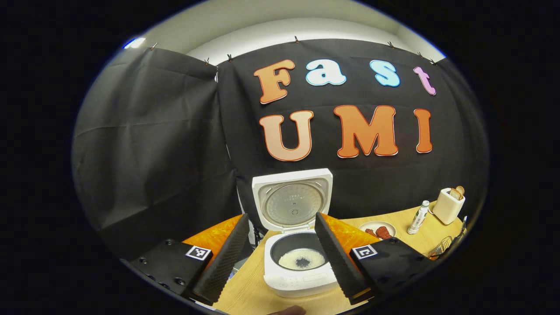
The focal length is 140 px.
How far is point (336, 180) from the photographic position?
721 mm

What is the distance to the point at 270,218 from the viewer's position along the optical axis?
0.439 meters

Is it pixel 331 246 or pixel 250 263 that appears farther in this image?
pixel 250 263

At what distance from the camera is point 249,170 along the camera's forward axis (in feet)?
3.261

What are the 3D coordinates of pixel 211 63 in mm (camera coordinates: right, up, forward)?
(-651, 1038, 901)

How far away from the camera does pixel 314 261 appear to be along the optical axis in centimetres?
36.7

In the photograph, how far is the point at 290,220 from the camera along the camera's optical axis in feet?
1.478

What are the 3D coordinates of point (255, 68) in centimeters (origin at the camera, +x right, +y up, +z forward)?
(-18.0, 75.7, 80.5)

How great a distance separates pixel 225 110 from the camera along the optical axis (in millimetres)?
954

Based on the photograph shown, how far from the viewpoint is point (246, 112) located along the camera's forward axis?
0.920 meters

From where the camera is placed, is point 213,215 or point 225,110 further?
point 225,110

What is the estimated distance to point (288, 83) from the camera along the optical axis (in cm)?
73.9

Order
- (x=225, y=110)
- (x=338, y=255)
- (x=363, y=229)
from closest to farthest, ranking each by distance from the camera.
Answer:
(x=338, y=255) → (x=363, y=229) → (x=225, y=110)

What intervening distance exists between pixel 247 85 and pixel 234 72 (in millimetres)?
249

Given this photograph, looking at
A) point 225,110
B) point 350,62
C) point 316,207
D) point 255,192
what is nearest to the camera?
point 255,192

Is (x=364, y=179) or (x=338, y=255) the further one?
(x=364, y=179)

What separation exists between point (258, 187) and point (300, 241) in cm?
29.8

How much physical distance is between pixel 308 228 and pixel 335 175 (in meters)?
0.379

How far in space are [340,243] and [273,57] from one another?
1113 millimetres

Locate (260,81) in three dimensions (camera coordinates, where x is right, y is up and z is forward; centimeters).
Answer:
(-13.9, 60.9, 81.4)

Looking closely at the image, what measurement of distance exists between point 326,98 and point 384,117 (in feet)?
1.116

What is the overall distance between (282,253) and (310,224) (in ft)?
0.572

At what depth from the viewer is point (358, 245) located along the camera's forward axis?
0.231 feet
